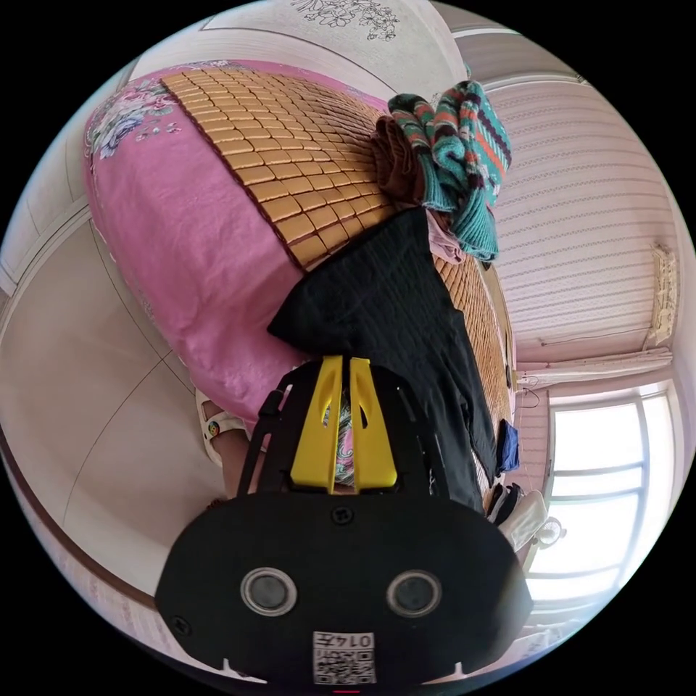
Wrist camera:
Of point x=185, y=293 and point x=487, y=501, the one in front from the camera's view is point x=185, y=293.
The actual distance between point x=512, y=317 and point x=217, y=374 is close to 265 cm.
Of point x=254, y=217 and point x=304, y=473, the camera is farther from point x=254, y=217.
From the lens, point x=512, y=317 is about 188 cm away.
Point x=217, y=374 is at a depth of 16 cm.
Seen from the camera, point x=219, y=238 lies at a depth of 14 cm.
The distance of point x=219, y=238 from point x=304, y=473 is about 19 cm.
